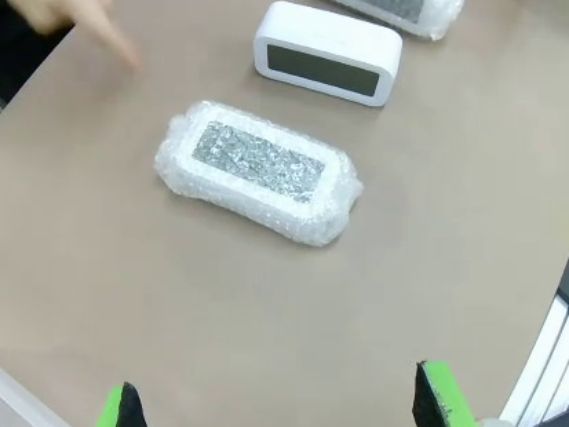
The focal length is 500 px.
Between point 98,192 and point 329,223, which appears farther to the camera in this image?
point 98,192

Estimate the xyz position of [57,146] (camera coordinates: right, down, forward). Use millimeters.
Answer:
(-234, -72, 478)

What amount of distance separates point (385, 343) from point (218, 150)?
22.0 centimetres

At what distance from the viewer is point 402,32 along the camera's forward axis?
1.731 feet

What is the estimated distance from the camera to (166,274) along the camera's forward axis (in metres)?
0.437

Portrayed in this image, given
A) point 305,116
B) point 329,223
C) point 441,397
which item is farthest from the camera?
point 305,116

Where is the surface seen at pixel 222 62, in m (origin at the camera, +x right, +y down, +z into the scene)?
(-0.064, -0.160, 0.510)

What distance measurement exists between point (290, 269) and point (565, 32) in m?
0.465

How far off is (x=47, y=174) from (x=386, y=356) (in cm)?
37.3

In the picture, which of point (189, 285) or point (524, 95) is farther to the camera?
point (524, 95)

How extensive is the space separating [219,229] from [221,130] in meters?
0.090

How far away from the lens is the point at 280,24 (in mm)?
442

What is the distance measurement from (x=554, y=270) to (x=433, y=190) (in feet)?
0.484

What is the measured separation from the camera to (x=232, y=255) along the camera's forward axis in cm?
44.4

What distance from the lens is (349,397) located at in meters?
0.405

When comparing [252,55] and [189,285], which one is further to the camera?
[252,55]

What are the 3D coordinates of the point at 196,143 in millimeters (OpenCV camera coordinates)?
(-75, -61, 424)

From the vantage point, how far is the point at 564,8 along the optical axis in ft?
1.818

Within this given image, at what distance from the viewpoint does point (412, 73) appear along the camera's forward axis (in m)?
0.509

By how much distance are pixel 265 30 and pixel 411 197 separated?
207 mm

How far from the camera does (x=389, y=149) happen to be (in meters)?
0.479

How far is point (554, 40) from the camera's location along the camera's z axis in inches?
21.02

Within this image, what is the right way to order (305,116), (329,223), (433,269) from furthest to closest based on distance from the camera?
(305,116)
(433,269)
(329,223)
